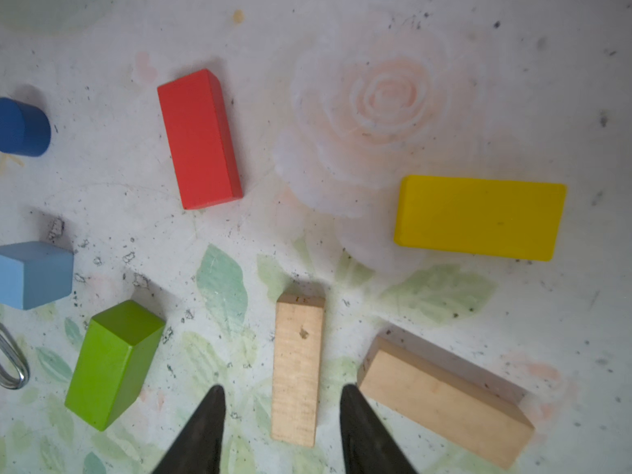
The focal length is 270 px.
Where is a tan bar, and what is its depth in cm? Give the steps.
Position in the image: (297, 366)
Edge pixels: (273, 361), (320, 364)
Size in pixels = √((320 - 273)² + (364 - 361)²) = 47 px
Real size ≈ 2.5 cm
Depth = focal length · real size / size in pixels = 270 · 2.5 / 47 = 14.4 cm
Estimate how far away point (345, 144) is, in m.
0.138
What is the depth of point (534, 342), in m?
0.132
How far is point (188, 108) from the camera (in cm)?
13.8
